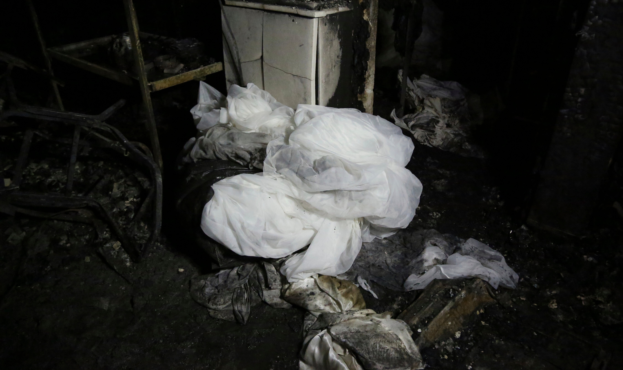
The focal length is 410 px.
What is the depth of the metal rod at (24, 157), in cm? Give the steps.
Edges: (30, 128), (15, 185)
Actual span ≈ 38.3 cm
Apparent span = √((30 - 15)² + (185 - 128)²) = 59 px
Depth = focal length × actual span / apparent span = 410 × 38.3 / 59 = 266.2 cm
